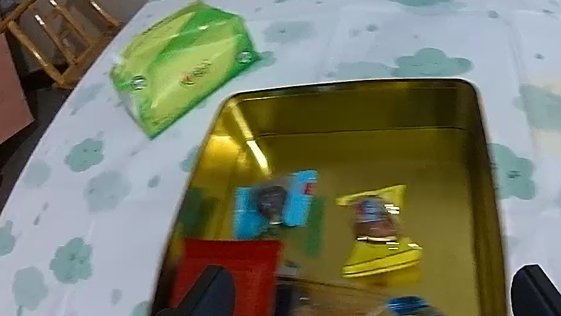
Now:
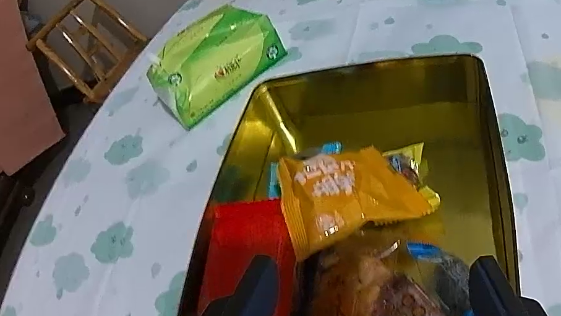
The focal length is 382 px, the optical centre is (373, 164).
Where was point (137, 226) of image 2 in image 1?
[96, 245]
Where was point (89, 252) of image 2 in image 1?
[48, 268]
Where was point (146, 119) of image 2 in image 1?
[108, 122]
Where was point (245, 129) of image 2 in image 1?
[212, 144]
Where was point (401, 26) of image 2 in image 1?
[385, 34]
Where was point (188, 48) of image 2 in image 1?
[154, 48]
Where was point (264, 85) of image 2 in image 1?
[233, 99]
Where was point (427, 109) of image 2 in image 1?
[410, 134]
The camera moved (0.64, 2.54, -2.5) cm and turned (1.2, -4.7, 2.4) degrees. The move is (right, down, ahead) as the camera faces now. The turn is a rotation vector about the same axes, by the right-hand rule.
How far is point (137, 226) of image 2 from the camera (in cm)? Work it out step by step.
In image 1: (96, 245)
Lens distortion: too large to triangulate
Estimated depth ≈ 29.2 cm
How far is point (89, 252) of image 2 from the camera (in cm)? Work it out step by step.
In image 1: (48, 268)
Lens distortion: too large to triangulate
Estimated depth ≈ 28.6 cm
